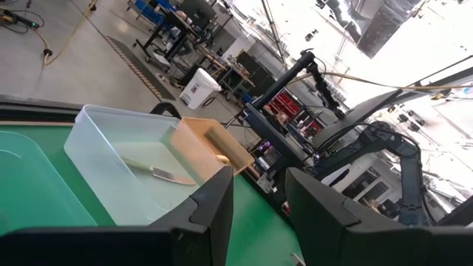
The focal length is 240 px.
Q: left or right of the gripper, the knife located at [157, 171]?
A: left
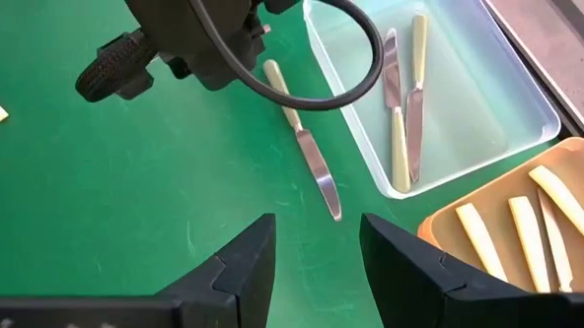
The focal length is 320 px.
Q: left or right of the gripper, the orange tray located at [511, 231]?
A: right
